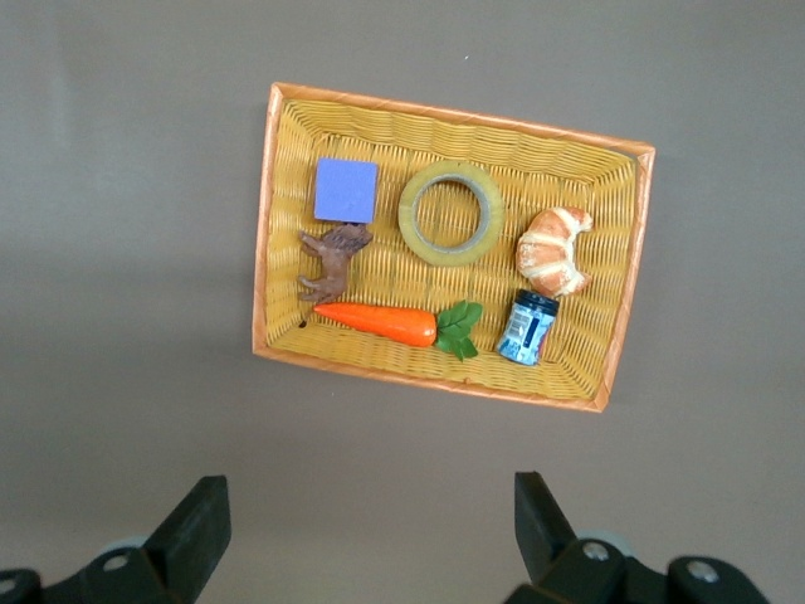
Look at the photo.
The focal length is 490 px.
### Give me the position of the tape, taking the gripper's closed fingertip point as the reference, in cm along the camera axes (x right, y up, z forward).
(7.0, 19.6, 34.1)

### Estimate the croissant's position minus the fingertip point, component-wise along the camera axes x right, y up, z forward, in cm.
(16.2, 10.3, 35.7)

